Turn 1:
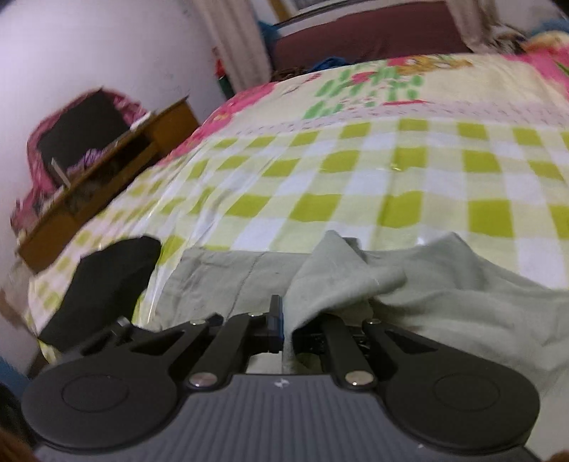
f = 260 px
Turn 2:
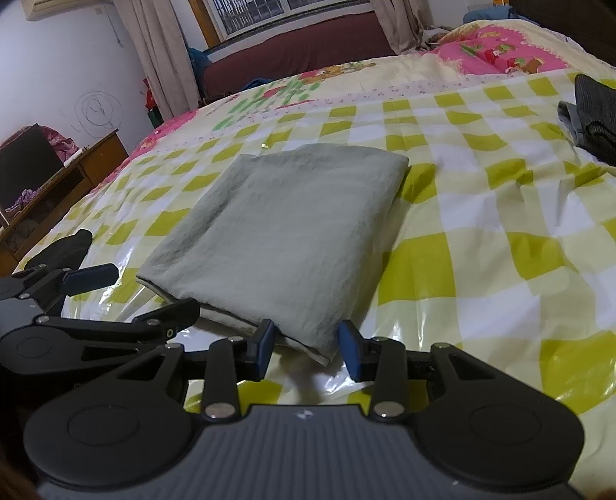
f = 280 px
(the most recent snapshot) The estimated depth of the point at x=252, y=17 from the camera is six feet.
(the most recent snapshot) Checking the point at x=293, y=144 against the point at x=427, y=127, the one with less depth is the point at x=427, y=127.
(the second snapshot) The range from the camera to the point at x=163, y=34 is six feet.
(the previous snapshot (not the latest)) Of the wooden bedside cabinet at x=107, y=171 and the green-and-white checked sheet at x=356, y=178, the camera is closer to the green-and-white checked sheet.
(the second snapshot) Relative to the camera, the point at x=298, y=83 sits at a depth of three feet.
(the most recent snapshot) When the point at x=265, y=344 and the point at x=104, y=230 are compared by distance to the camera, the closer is the point at x=265, y=344.
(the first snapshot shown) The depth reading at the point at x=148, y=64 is five feet.
